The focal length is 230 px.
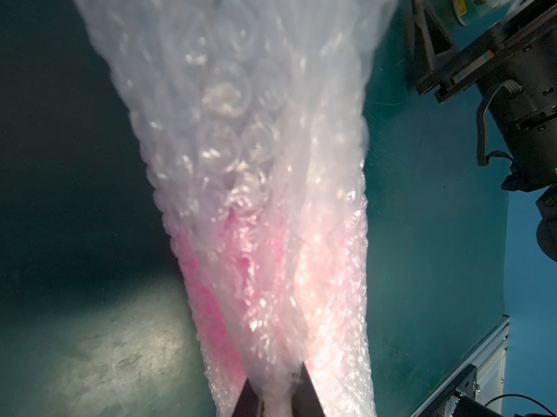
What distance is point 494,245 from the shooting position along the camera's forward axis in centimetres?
42.9

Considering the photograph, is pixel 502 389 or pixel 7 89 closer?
pixel 7 89

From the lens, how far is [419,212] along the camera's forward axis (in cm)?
27.9

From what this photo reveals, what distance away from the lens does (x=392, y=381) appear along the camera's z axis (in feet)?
0.90

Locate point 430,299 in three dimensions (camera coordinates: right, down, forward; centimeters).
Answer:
(20.3, 11.5, 30.9)

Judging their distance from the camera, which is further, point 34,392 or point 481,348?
point 481,348

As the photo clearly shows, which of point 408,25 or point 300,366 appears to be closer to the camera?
point 300,366

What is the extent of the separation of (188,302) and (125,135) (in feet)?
0.31

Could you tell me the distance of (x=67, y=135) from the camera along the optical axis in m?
0.11

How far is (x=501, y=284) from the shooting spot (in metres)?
0.47

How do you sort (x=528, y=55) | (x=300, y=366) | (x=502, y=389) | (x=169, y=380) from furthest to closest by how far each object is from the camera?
(x=502, y=389) > (x=528, y=55) > (x=169, y=380) > (x=300, y=366)

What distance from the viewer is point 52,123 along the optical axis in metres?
0.11

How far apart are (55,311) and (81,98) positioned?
9.5 cm

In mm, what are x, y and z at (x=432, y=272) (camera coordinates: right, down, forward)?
(203, 80, 306)

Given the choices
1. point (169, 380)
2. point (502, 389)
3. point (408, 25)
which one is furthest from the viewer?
point (502, 389)

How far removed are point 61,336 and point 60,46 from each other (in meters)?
0.13

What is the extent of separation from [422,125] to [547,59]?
0.342 feet

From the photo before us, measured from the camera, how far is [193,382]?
147 mm

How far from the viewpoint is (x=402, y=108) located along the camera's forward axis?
0.809 ft

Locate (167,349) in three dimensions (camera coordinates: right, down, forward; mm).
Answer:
(-66, 79, 137)

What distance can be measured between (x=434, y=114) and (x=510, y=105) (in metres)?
0.10

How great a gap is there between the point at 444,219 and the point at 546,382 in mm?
465

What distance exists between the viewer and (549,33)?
165 millimetres
